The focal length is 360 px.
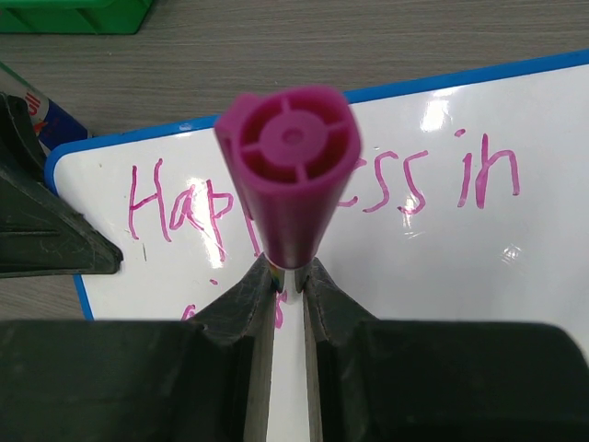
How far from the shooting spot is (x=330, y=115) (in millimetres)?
52

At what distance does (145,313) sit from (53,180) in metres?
0.095

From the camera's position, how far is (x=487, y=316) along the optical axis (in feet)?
0.563

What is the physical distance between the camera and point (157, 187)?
0.635ft

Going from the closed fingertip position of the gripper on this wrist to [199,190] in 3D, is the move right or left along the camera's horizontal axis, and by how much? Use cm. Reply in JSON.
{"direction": "left", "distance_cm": 4.8}

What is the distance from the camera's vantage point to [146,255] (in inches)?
8.11

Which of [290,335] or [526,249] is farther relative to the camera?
[290,335]

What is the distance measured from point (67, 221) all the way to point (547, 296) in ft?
0.811

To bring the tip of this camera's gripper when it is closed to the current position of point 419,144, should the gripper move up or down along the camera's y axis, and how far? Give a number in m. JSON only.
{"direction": "up", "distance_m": 0.052}

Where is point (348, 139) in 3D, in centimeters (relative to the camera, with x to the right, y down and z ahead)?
(0.7, -1.2, 5.1)

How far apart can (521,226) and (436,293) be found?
0.048m

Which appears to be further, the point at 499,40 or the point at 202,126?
the point at 499,40

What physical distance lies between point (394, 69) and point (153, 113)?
256 millimetres

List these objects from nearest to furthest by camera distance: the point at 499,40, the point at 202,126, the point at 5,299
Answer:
the point at 202,126 → the point at 499,40 → the point at 5,299

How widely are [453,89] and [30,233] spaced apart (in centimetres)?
22.4

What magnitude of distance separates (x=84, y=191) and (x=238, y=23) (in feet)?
0.974

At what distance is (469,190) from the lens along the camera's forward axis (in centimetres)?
16.0

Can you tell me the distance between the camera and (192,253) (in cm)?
19.9

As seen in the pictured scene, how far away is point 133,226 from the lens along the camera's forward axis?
0.667ft

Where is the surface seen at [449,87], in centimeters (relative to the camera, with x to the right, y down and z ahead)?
(6.5, -5.7, 15.2)

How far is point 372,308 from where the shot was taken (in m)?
0.183

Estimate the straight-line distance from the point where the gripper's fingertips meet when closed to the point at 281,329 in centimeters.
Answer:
6.4

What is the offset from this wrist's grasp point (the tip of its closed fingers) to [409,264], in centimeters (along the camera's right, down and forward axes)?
(5.7, 0.3, 2.4)

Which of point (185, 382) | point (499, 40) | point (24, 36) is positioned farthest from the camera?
point (24, 36)

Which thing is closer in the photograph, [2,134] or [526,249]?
[526,249]

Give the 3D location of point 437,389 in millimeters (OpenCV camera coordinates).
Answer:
(12, 15, 31)

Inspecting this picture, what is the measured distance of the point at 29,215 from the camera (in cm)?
19.4
